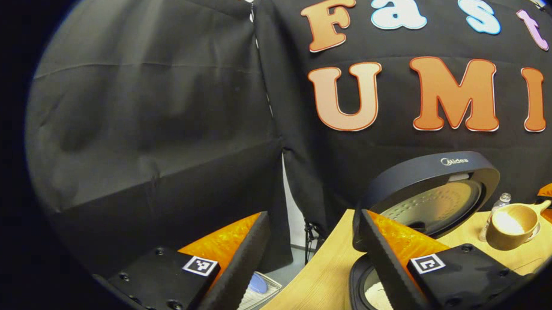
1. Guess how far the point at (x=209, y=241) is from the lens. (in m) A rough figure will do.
0.10 m
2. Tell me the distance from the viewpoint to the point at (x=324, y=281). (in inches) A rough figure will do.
16 in
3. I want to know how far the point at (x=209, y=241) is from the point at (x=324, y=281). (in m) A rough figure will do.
0.49 m
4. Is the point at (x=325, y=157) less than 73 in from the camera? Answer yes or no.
yes
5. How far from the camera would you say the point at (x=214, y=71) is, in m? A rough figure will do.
0.70 m
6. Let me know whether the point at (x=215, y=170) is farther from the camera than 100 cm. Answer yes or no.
no
